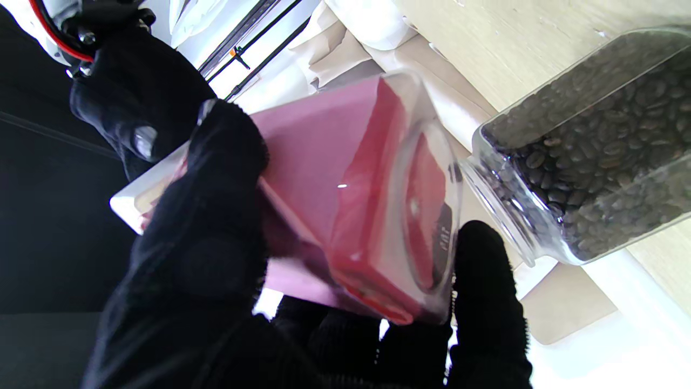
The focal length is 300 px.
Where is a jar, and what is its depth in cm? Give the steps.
Position in the image: (576, 169)
Opposite edges: (558, 75), (660, 229)
Size in pixels = √((660 − 558)² + (229 − 75)²) = 185 px
True size ≈ 11.2 cm
Distance = focal length × true size / size in pixels = 300 × 11.2 / 185 = 18.2 cm
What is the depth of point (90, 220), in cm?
225.4
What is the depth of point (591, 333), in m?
0.406
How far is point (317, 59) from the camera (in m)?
1.021
